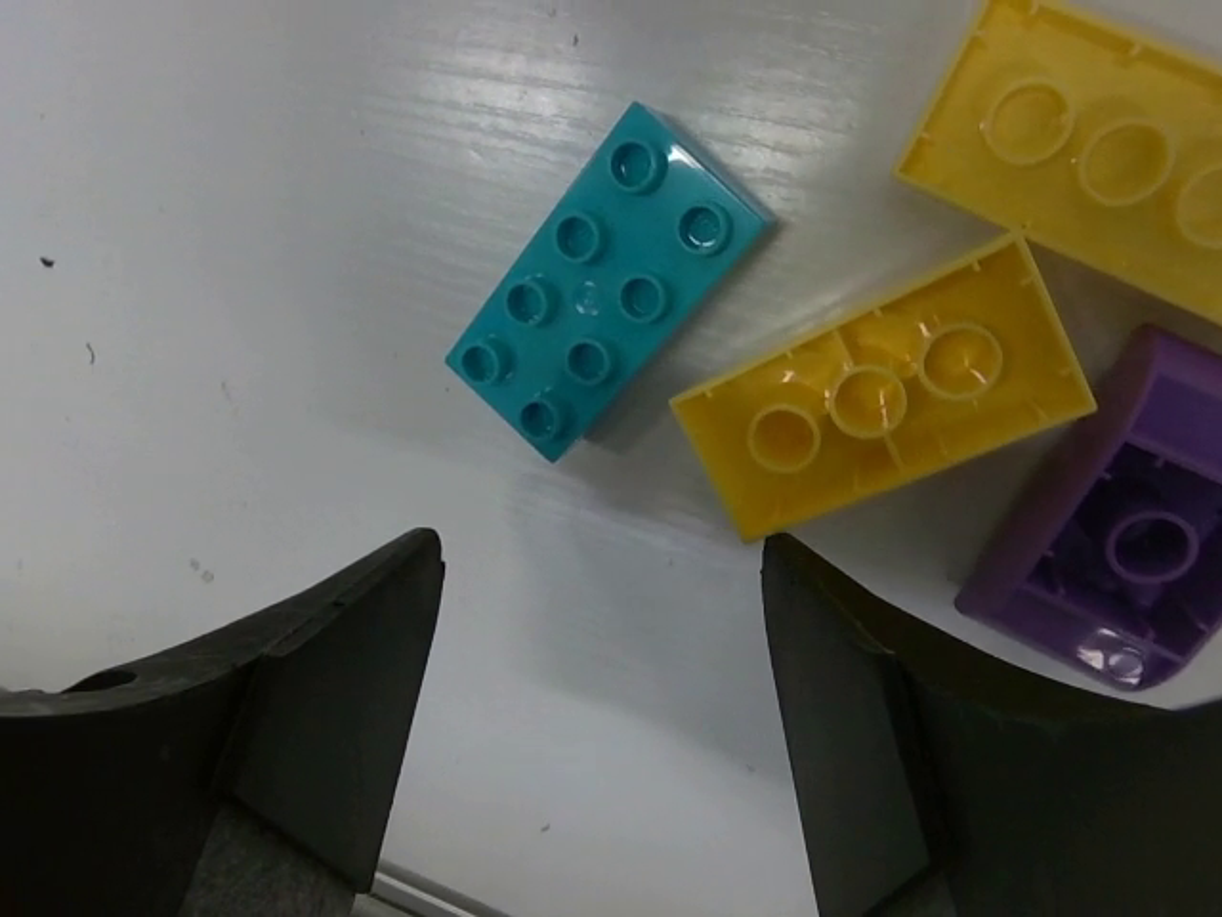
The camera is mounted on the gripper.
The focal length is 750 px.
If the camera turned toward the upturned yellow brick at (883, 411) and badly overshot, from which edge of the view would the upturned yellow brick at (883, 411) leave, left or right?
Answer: left
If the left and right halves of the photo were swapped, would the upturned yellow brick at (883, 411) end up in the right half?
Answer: no
